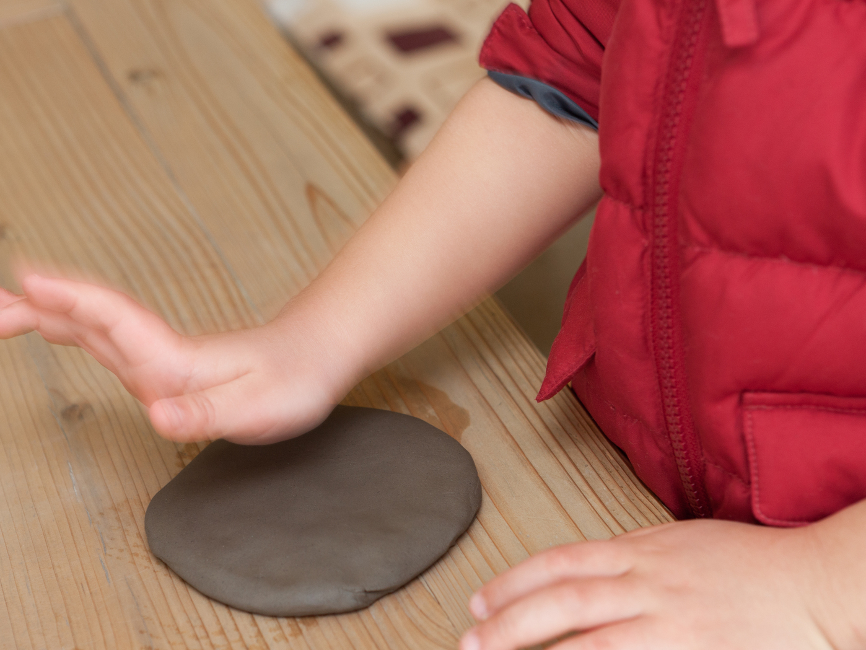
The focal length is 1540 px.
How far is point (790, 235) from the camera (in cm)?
45.4
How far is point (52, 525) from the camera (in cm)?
48.3
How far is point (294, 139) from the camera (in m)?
0.633
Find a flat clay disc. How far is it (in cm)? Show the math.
Pixel: (316, 515)
Edges: (150, 547), (477, 480)
Span in the image = sqrt((477 - 150)**2 + (547 - 480)**2) = 334 px
Actual span ~ 10.5 cm
Depth = focal length * actual span / span in the image = 1540 * 10.5 / 334 = 48.4 cm
